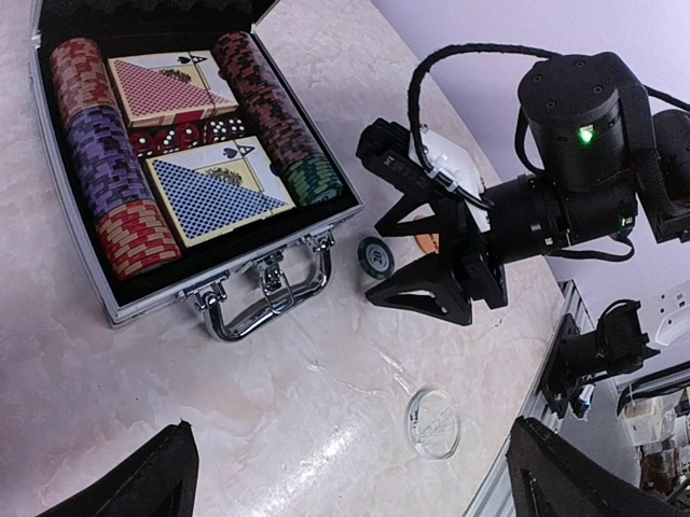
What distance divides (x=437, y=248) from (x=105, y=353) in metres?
0.32

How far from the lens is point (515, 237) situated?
23.4cm

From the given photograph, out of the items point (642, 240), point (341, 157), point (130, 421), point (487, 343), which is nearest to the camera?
point (130, 421)

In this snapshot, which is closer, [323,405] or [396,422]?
[323,405]

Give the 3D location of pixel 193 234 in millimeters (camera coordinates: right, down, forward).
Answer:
(-90, -15, 211)

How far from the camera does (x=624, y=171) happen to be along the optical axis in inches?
7.20

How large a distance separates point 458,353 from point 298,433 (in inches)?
7.54

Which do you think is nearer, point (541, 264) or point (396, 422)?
point (396, 422)

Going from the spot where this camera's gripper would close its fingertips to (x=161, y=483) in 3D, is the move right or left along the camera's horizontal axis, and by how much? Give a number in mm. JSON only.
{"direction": "left", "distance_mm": 46}

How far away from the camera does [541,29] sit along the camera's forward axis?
1.682 feet

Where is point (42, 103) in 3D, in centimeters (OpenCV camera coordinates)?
(-18.5, -9.5, 16.7)

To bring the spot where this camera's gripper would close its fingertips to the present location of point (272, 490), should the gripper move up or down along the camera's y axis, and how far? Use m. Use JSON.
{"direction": "down", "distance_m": 0.091}

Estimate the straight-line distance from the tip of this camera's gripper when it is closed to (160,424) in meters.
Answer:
0.14

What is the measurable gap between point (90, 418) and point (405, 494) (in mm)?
229

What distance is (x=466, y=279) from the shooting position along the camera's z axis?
0.23m

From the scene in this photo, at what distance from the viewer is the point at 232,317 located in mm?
234

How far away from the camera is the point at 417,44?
0.67m

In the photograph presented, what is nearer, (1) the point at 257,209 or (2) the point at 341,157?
(1) the point at 257,209

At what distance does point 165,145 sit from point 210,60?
0.325 feet

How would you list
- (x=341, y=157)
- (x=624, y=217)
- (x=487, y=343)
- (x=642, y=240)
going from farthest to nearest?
(x=642, y=240)
(x=487, y=343)
(x=341, y=157)
(x=624, y=217)

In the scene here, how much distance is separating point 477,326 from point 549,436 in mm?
331

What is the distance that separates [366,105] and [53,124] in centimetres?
34.3

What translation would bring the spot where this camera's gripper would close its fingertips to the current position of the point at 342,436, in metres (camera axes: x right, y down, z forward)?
(-0.004, 0.073, 0.152)

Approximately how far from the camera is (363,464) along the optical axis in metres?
0.25

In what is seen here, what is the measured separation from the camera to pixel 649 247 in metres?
0.55

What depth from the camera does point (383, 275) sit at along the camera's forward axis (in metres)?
0.33

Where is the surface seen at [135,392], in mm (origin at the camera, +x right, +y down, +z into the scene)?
(-116, 73, 179)
